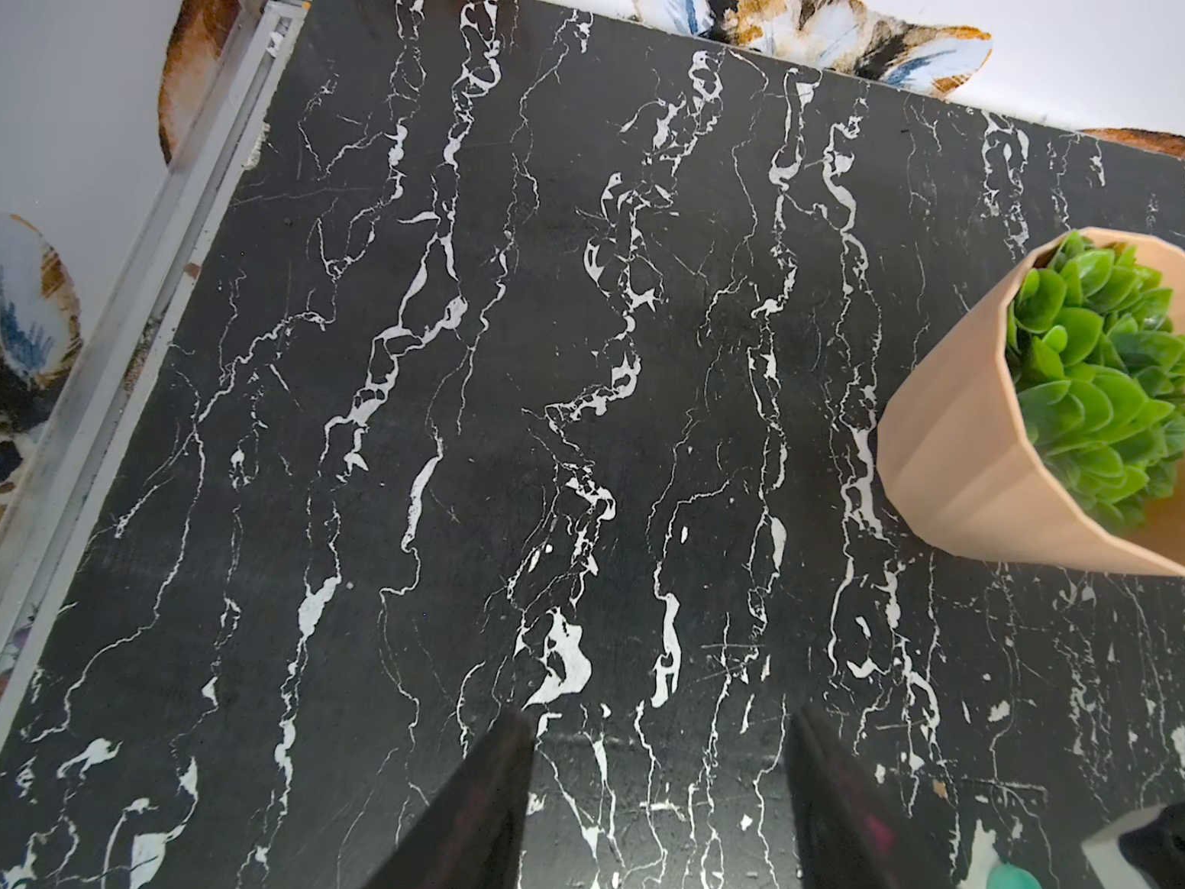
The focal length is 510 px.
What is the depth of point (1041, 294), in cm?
19.9
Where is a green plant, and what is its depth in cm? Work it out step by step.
Location: (1100, 360)
Edge pixels: (1025, 278), (1179, 458)
Size in the image = √((1179 - 1025)² + (458 - 278)²) = 237 px
True size ≈ 9.5 cm
Distance from the camera = focal length × true size / size in the image = 510 × 9.5 / 237 = 20.4 cm
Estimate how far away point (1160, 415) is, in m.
0.19
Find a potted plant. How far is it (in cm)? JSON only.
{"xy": [1003, 479], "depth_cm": 19.8}
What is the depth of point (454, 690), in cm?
24.6
